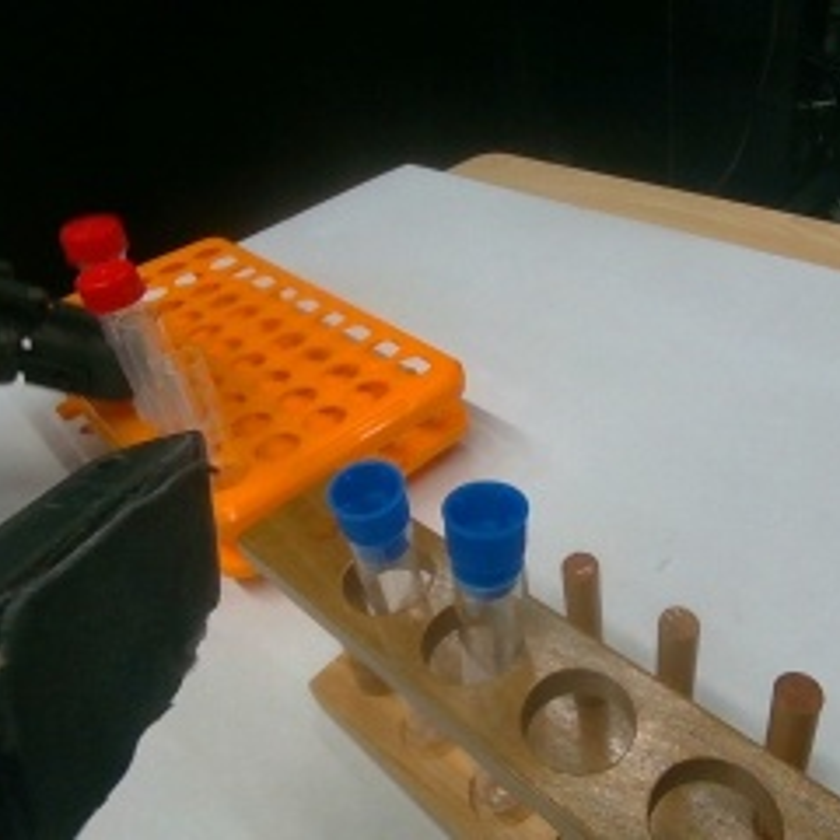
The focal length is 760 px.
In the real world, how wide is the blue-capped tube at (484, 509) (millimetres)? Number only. 13
